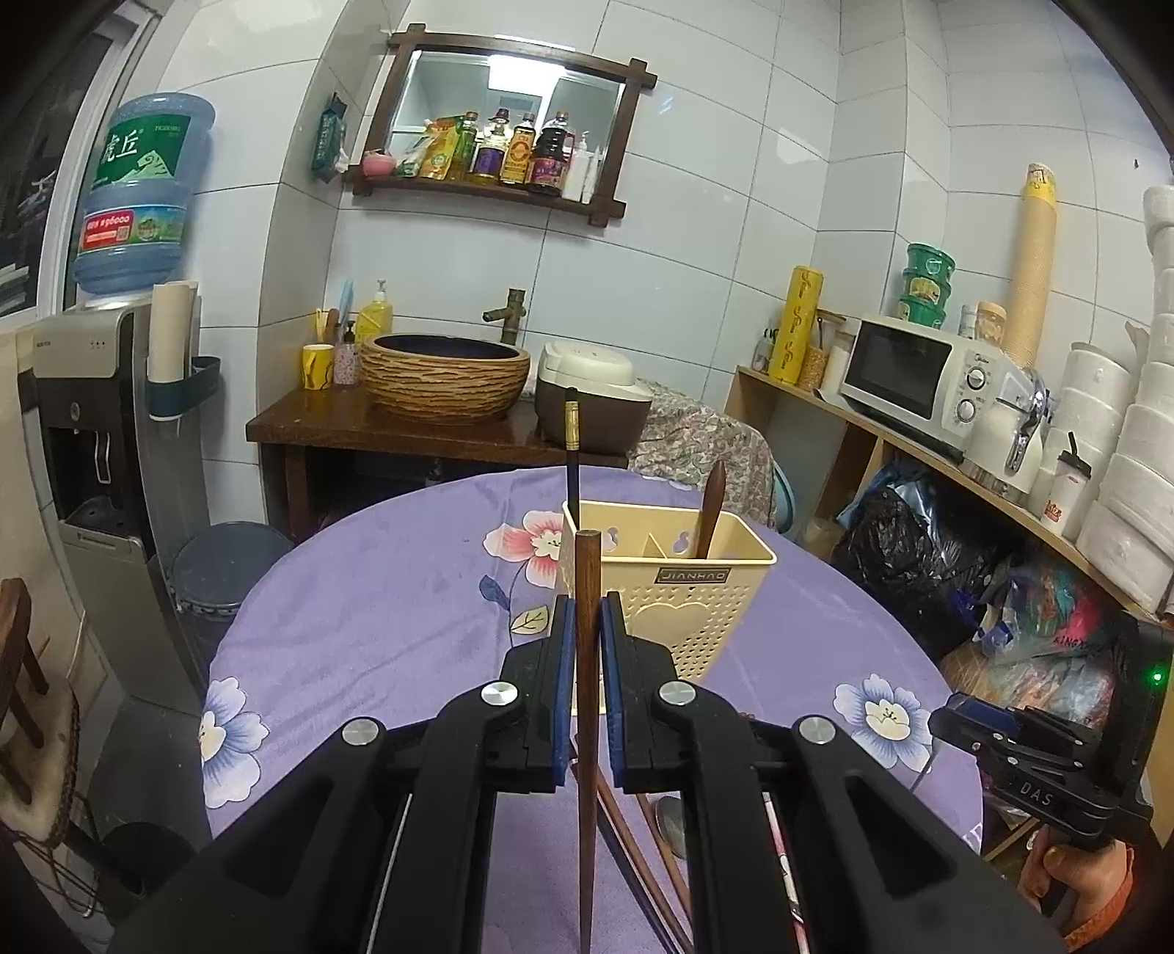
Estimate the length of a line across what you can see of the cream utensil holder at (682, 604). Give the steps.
Real size ≈ 13.2 cm
Edges: (602, 502), (737, 621)
Apparent size = √((737 - 602)² + (621 - 502)²) = 180 px
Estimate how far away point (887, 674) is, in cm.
40.9
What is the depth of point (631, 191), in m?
1.079
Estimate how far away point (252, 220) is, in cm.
56.8
